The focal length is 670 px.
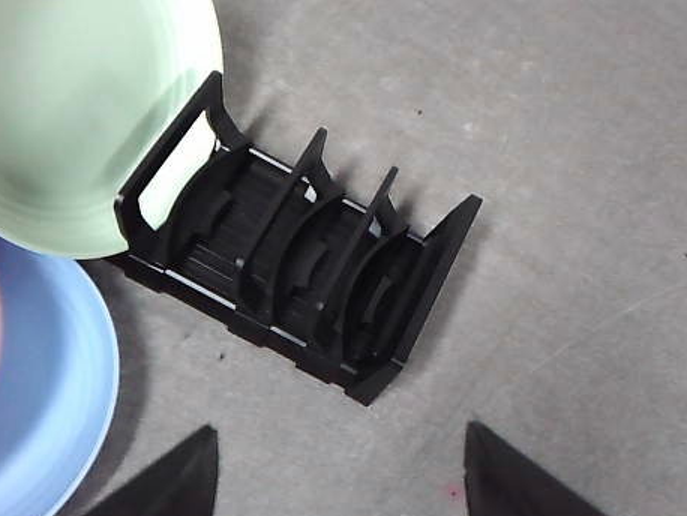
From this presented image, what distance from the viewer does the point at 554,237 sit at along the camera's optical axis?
493mm

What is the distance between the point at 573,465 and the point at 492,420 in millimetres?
57

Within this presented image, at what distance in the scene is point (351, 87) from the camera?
51.5cm

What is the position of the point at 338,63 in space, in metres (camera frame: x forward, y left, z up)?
(0.523, 0.004, 0.148)

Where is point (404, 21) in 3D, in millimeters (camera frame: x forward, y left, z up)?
(555, -49, 191)

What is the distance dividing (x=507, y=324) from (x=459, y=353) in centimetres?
4.2

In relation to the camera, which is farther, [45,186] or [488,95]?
[488,95]

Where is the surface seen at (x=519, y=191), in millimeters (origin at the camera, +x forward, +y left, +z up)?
(506, -131, 49)

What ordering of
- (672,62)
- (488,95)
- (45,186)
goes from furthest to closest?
(672,62) → (488,95) → (45,186)

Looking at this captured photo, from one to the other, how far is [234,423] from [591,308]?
259 mm

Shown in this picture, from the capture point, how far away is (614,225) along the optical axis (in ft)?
1.671

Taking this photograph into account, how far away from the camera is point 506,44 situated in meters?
0.568

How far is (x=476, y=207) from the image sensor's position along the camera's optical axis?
39.6cm

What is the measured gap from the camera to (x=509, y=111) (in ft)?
1.762

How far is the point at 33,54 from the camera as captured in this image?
0.358 m

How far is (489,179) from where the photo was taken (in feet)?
1.656

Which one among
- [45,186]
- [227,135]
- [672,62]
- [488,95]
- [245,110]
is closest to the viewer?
[45,186]

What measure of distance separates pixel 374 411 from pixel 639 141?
0.322 meters

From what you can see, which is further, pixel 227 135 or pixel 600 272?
pixel 600 272

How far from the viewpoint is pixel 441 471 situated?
40.1 cm

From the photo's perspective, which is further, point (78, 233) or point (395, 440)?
point (395, 440)

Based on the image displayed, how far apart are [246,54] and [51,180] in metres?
0.195

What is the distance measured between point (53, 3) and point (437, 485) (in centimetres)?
34.1
